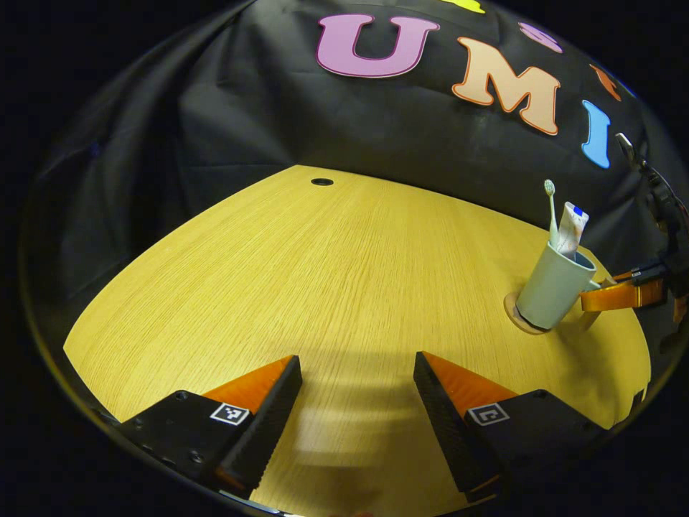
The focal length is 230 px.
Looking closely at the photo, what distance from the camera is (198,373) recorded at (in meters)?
0.121

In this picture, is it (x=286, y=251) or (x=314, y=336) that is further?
(x=286, y=251)

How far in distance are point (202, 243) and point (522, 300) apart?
0.397 meters

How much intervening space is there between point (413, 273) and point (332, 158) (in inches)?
18.75

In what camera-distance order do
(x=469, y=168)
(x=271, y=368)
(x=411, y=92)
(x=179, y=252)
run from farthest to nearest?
(x=469, y=168) > (x=411, y=92) > (x=179, y=252) > (x=271, y=368)

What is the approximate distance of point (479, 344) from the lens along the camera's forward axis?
0.171 meters

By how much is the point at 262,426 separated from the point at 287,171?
595 millimetres

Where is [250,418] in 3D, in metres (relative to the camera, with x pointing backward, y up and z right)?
(-0.062, -0.069, -0.038)

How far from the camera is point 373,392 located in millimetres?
132

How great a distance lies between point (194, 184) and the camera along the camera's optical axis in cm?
52.1

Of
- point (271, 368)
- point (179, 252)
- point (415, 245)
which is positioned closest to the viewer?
point (271, 368)

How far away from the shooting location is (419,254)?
0.925ft

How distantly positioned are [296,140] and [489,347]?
65.6cm

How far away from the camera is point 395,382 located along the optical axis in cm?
14.0

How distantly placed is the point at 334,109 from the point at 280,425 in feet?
2.163

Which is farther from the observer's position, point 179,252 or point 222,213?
point 222,213

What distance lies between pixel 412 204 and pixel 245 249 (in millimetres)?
339

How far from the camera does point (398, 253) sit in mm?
278

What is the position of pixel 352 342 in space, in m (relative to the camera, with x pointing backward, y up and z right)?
(-0.166, -0.073, 0.006)

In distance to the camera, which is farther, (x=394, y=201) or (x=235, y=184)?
(x=235, y=184)

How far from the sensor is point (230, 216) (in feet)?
1.034

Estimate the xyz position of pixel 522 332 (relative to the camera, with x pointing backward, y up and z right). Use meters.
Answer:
(-0.185, -0.092, 0.194)

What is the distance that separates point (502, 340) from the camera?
17.5 centimetres
